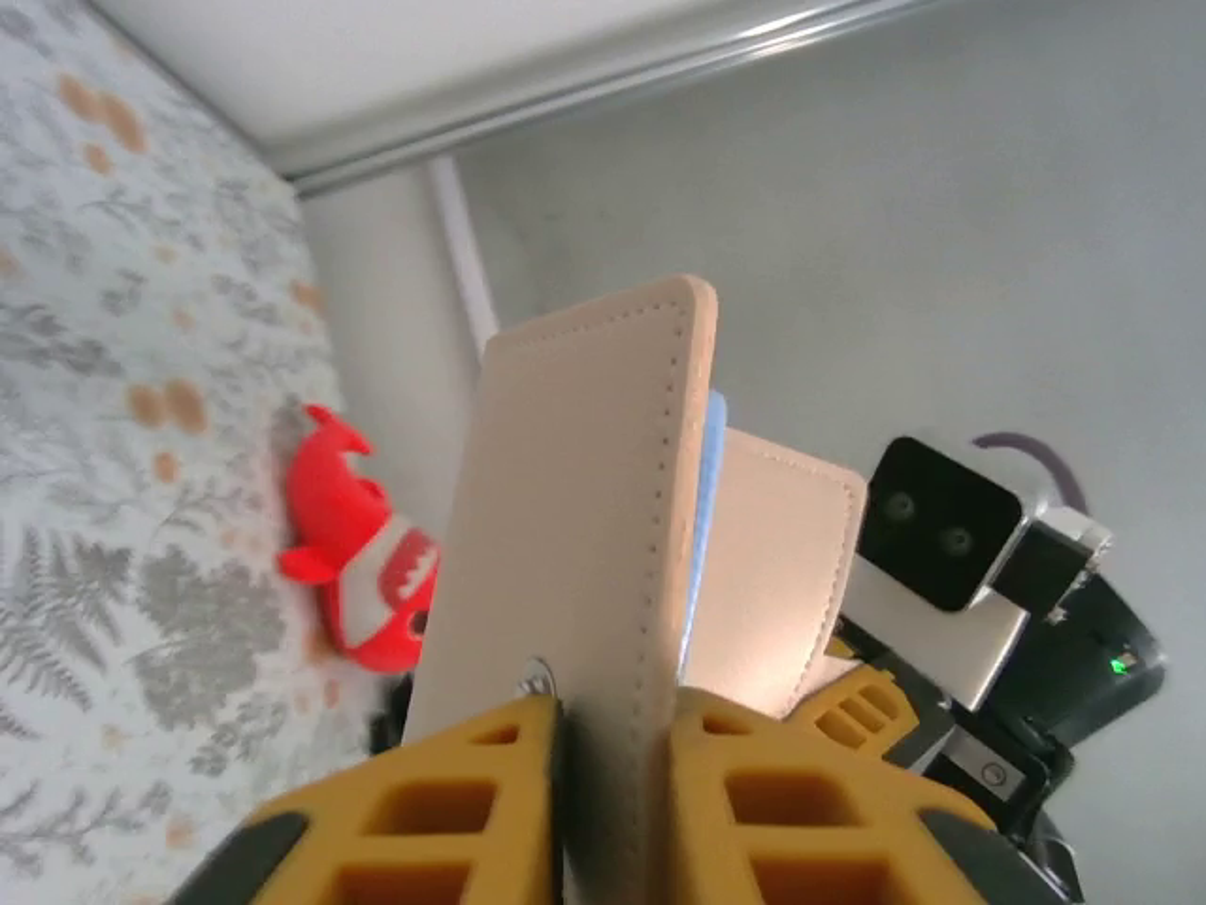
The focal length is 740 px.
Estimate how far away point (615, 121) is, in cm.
83.4
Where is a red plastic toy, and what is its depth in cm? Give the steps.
Position in the image: (370, 564)
Edges: (295, 580), (395, 513)
Size in pixels = sqrt((395 - 295)**2 + (580 - 513)**2) = 120 px
Physical size ~ 8.9 cm
Depth = focal length * physical size / size in pixels = 740 * 8.9 / 120 = 54.9 cm
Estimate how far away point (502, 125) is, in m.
0.796
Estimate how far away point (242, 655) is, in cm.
47.3
